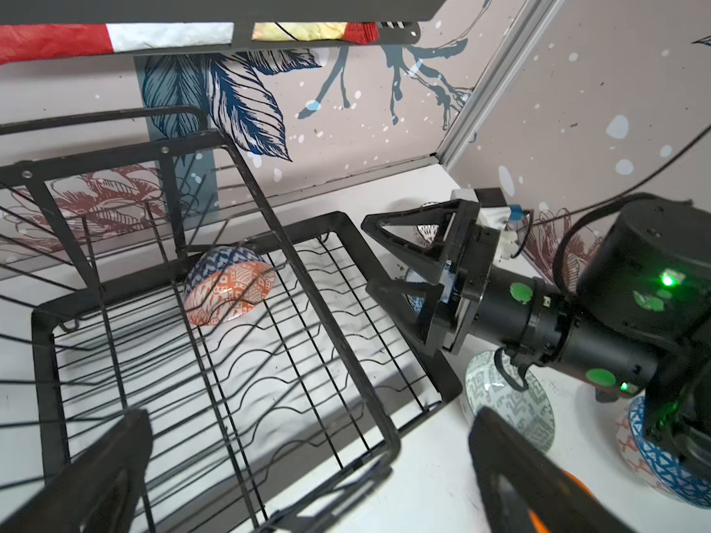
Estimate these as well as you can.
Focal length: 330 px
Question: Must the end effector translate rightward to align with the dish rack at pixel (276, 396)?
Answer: Nope

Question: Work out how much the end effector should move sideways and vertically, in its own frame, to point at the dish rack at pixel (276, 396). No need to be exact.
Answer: It's 0.04 metres to the left and 0.26 metres down in the gripper's frame.

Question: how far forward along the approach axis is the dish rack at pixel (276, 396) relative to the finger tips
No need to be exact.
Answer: 0.22 metres along the approach axis.

